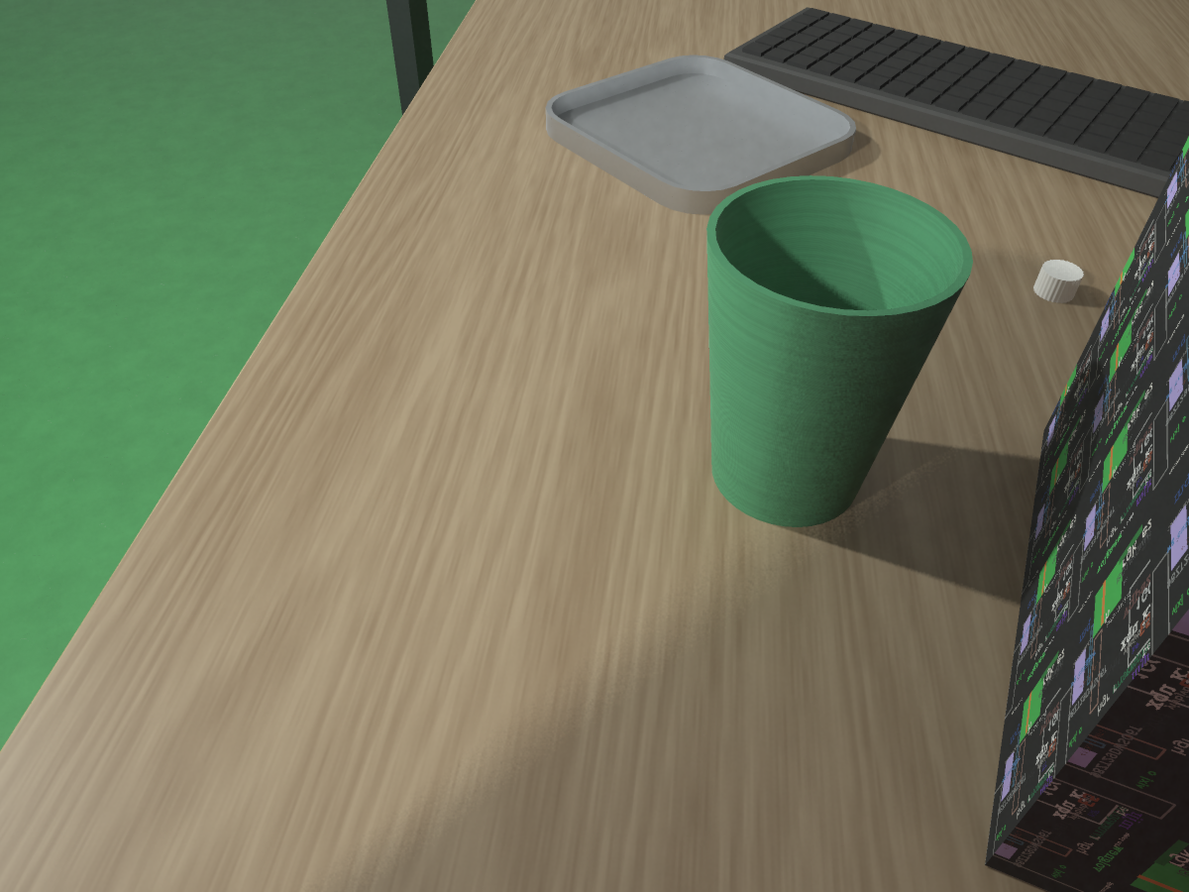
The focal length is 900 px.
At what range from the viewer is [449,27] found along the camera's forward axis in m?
2.842

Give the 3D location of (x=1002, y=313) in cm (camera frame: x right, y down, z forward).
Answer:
(21.1, -6.9, 46.8)

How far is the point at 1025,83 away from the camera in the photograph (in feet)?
2.115

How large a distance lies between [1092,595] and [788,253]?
0.168 meters

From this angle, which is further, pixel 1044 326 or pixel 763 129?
pixel 763 129

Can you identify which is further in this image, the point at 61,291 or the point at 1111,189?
the point at 61,291

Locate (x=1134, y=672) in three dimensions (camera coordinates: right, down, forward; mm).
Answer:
(117, 49, 197)

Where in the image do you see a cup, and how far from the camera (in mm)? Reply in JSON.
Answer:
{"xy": [812, 362], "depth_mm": 292}

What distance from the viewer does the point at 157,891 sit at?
261mm

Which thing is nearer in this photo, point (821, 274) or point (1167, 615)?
point (1167, 615)

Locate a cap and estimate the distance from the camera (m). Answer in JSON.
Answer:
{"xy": [1058, 280], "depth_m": 0.468}

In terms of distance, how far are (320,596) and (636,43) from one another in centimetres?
56.3

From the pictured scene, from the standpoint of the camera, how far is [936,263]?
319mm

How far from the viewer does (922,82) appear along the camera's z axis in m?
0.643

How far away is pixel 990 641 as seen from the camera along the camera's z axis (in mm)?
325

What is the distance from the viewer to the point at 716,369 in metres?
0.331

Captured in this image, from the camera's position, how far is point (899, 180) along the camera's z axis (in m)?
0.569

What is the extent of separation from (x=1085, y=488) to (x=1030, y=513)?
0.260ft

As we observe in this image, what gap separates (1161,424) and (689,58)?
525 millimetres
